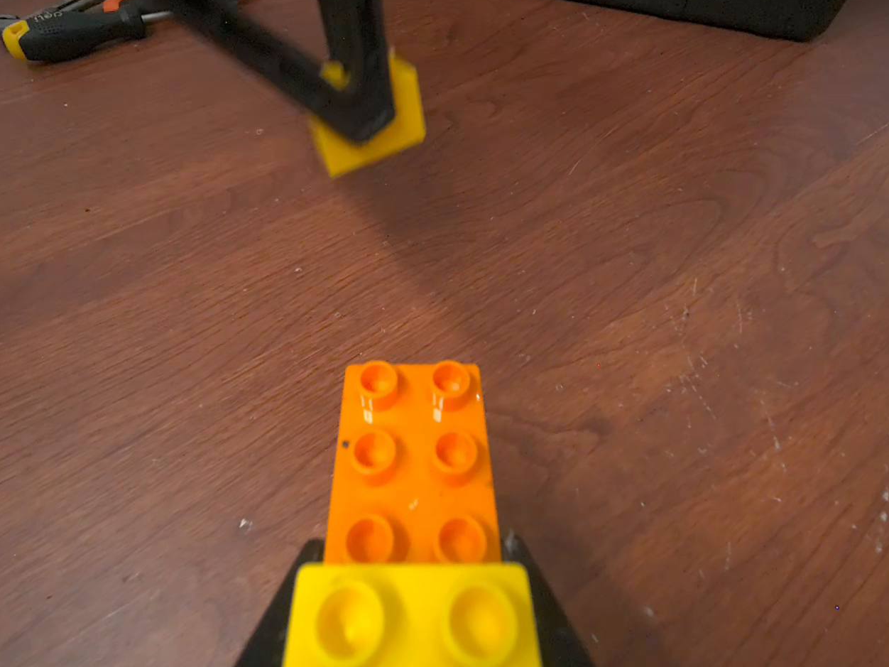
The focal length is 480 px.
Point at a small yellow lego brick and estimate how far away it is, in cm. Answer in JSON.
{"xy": [410, 642], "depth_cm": 6.3}
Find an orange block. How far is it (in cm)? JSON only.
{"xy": [410, 506], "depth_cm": 8.6}
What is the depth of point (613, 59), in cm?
32.6
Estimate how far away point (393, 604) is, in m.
0.066
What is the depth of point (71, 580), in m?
0.137
